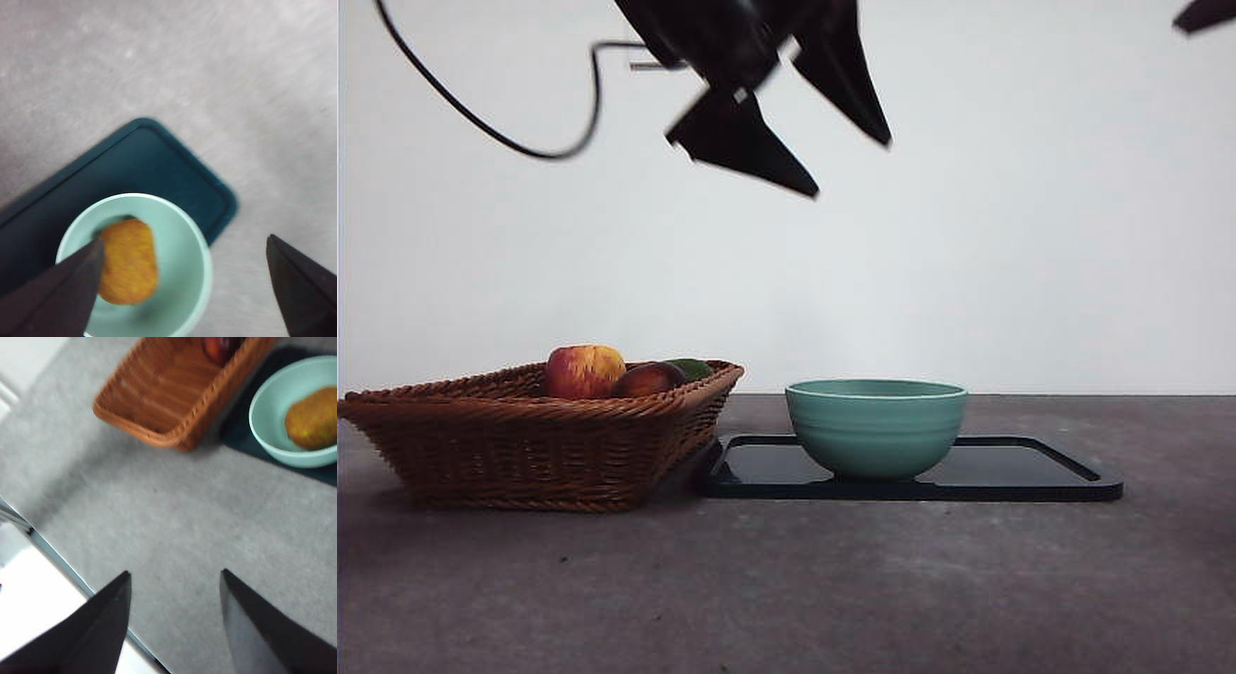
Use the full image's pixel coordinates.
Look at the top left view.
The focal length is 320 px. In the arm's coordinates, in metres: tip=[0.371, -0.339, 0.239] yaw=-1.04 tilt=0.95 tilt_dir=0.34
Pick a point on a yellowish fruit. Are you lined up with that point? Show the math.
Yellowish fruit: at (126, 262)
Going straight down, the gripper lands at: (130, 319)
Offset right in the picture ≈ -0.012 m
Offset up in the picture ≈ 0.037 m
Picture right, in the arm's axes = (cos(yaw), sin(yaw)) = (cos(-1.04), sin(-1.04)) = (0.506, -0.862)
Picture up, in the arm's axes = (-sin(yaw), cos(yaw)) = (0.862, 0.506)
Move = offset right × picture right + offset up × picture up = -0.012 × (0.506, -0.862) + 0.037 × (0.862, 0.506) = (0.026, 0.029) m
Goal = tip + move = (0.371, -0.339) + (0.026, 0.029) = (0.397, -0.310) m
Length of the move = √(0.026² + 0.029²) = 0.039 m
Lined up (within 0.02 m)? 0.039 ≥ 0.02, so no
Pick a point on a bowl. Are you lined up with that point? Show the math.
Bowl: at (188, 246)
Going straight down, the gripper lands at: (130, 319)
Offset right in the picture ≈ 0.044 m
Offset up in the picture ≈ 0.058 m
Picture right, in the arm's axes = (cos(yaw), sin(yaw)) = (cos(-1.04), sin(-1.04)) = (0.506, -0.862)
Picture up, in the arm's axes = (-sin(yaw), cos(yaw)) = (0.862, 0.506)
Move = offset right × picture right + offset up × picture up = 0.044 × (0.506, -0.862) + 0.058 × (0.862, 0.506) = (0.072, -0.009) m
Goal = tip + move = (0.371, -0.339) + (0.072, -0.009) = (0.443, -0.348) m
Length of the move = √(0.072² + (-0.009)²) = 0.073 m
Lined up (within 0.02 m)? 0.073 ≥ 0.02, so no
